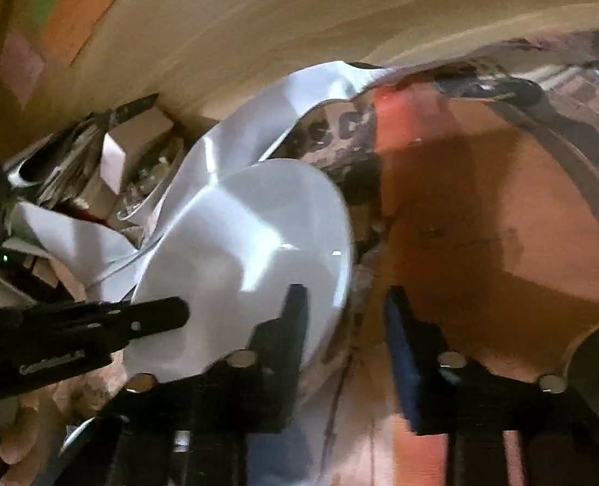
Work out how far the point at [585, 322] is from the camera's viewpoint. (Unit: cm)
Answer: Roughly 8.8 centimeters
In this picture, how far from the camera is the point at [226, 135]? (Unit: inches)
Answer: Roughly 10.2 inches
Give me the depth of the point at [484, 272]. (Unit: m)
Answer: Roughly 0.126 meters
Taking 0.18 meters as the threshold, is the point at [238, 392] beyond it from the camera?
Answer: No
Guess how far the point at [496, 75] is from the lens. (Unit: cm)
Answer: Roughly 18.5 centimeters
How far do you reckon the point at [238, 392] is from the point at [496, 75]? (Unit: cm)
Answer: Roughly 24.1 centimeters
